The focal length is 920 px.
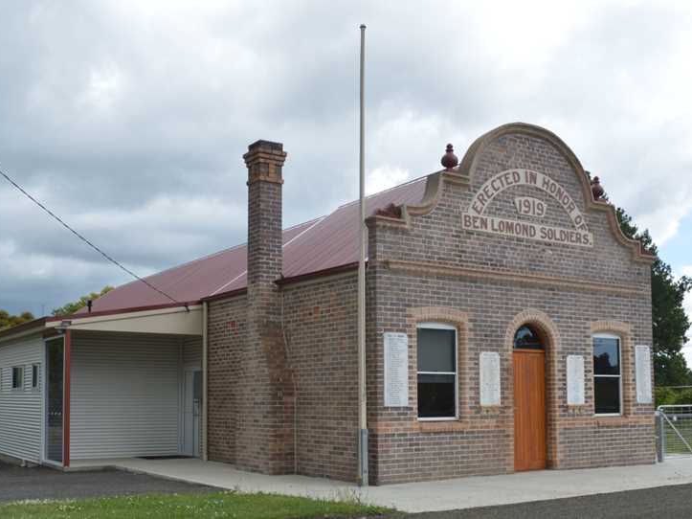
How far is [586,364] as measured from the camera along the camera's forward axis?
18.4 metres

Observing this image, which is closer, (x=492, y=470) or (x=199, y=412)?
(x=492, y=470)

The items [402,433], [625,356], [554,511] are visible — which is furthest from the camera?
[625,356]

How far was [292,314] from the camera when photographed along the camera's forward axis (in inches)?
696

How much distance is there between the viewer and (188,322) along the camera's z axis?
2045 centimetres

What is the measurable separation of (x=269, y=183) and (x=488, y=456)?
6649 mm

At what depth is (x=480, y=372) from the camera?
54.9 feet

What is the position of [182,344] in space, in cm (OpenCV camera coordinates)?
(-393, 203, 2216)

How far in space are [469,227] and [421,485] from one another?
15.7ft

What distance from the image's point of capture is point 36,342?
20897 millimetres

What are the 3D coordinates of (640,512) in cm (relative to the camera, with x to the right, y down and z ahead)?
(391, 336, 1215)

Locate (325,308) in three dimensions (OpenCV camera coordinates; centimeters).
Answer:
(-37, 90, 1677)

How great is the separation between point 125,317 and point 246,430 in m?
3.68

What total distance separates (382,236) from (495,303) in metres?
2.84

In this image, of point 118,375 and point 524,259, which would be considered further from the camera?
point 118,375

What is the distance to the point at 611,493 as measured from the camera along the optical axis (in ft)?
46.6

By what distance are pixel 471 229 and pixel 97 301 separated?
59.3ft

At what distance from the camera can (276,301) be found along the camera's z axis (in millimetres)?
17962

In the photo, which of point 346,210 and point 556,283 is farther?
point 346,210

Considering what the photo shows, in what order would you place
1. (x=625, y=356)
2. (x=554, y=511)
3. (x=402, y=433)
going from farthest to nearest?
(x=625, y=356) → (x=402, y=433) → (x=554, y=511)

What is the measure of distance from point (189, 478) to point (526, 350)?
678 cm

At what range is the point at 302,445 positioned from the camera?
17.2 meters

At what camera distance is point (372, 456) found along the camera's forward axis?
15299 millimetres
